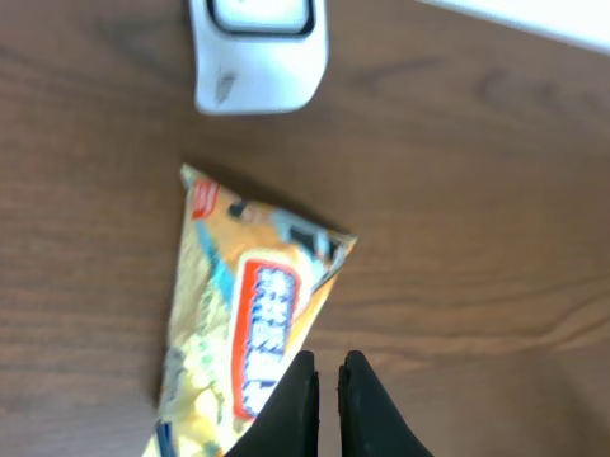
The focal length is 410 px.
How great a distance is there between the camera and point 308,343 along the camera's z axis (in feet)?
0.976

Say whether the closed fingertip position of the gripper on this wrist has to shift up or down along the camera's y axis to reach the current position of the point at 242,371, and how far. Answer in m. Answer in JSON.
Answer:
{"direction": "down", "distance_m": 0.044}

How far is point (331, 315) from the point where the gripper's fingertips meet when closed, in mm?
213

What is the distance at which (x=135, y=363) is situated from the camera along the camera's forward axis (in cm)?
26.2

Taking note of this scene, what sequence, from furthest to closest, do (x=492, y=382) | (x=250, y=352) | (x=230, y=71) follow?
(x=492, y=382) > (x=230, y=71) > (x=250, y=352)

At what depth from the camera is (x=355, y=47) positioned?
35.4 cm

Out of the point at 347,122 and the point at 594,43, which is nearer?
the point at 347,122

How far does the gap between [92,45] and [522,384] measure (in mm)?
433

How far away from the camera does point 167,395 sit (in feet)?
0.769

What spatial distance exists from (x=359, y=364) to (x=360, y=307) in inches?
9.19

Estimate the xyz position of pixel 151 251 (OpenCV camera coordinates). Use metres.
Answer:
(-0.101, 0.016, 0.278)

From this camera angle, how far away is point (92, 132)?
0.279m

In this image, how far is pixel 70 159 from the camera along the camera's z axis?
0.893ft

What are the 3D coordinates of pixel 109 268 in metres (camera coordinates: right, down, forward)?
(-0.124, 0.026, 0.268)

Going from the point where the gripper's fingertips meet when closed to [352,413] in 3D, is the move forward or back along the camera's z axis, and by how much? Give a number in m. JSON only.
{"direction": "back", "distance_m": 0.028}

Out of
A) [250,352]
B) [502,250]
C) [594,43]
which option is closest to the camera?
[250,352]

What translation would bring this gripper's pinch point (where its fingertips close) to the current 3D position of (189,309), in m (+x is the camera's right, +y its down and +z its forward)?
(-0.069, 0.012, 0.145)

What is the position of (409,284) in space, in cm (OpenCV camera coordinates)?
(8.5, 4.6, 33.1)

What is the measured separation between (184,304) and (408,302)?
17.5cm

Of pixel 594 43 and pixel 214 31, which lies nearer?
pixel 214 31

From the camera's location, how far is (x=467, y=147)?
376 mm

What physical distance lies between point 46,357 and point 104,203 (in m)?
0.098

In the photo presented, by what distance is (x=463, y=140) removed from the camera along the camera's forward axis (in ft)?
1.233

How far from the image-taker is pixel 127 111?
28.9cm

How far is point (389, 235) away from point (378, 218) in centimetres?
1.6

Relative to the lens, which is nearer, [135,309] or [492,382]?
[135,309]

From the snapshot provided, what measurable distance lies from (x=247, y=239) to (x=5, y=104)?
0.178 metres
